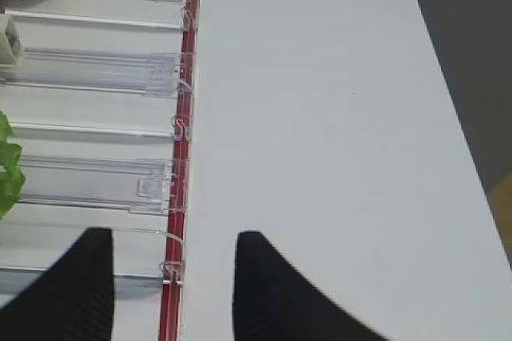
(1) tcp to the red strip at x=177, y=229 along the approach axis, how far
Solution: 17.2 cm
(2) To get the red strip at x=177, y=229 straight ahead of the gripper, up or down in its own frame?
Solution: down
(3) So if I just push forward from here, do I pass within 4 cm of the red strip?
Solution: no
